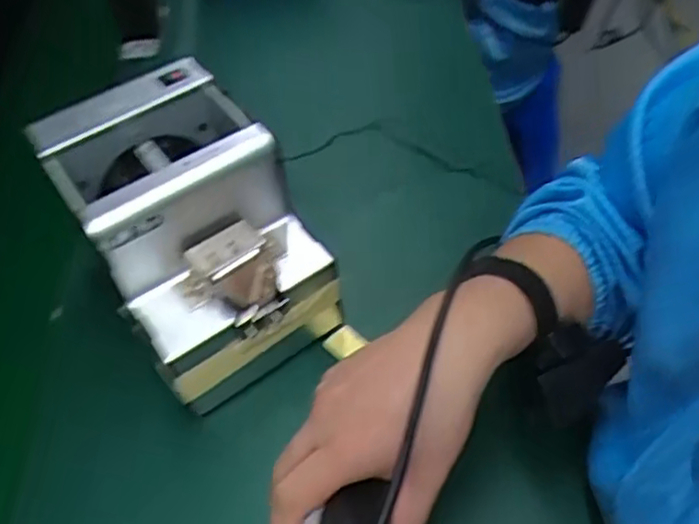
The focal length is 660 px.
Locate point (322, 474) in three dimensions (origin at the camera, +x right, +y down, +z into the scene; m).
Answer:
(-0.014, 0.108, 0.335)

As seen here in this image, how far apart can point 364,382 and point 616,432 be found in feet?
0.462

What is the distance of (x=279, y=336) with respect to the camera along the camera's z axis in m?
0.449

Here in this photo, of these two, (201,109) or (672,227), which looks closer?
(672,227)

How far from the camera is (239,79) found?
100.8 centimetres

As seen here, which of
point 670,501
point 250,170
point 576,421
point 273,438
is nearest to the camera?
point 670,501

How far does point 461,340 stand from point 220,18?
27.47 inches

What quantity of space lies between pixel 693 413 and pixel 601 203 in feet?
0.479

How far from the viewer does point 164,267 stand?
419 millimetres

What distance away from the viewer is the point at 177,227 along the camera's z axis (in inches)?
16.12

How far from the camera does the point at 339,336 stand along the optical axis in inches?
19.22

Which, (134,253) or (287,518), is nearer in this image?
(287,518)

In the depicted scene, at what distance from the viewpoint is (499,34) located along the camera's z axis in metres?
1.082

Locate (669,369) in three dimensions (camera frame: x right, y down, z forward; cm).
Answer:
(16.1, 5.4, 33.2)

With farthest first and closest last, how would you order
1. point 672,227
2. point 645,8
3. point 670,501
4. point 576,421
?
point 645,8 > point 576,421 > point 672,227 > point 670,501

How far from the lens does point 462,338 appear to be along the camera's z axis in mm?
347

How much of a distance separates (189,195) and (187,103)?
100mm

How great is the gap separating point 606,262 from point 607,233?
1.8cm

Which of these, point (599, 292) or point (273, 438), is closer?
point (599, 292)

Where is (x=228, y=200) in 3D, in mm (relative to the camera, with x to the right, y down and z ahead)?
(-78, -40, 427)

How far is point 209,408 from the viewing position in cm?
45.3

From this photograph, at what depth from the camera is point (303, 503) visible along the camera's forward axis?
0.338 metres

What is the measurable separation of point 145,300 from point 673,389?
1.005 feet
